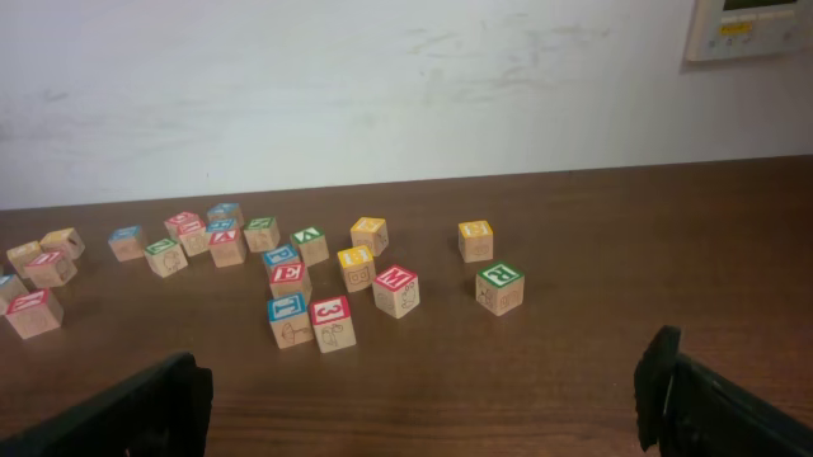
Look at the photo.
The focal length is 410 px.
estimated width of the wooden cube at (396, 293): 4.6 centimetres
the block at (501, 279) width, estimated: 4.7 centimetres
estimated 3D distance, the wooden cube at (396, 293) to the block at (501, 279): 8.9 centimetres
